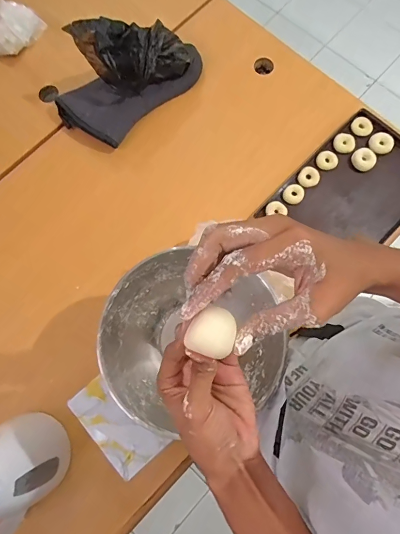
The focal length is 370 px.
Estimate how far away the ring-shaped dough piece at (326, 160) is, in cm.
82.9
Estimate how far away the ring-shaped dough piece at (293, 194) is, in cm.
81.4
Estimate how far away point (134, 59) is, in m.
0.72
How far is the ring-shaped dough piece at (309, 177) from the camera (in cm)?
82.4
